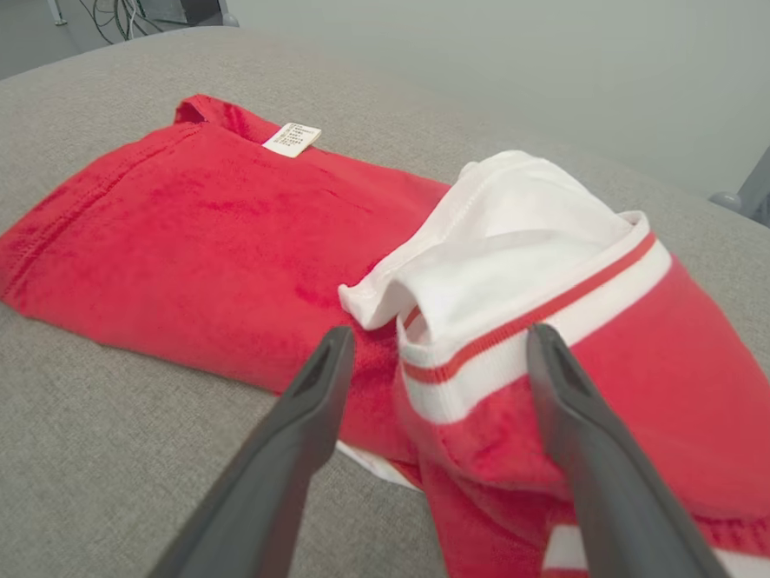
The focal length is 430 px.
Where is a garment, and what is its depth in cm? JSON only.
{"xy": [186, 255], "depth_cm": 20.7}
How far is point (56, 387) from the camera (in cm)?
18.2
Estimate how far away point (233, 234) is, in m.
0.22
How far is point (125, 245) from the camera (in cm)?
21.5
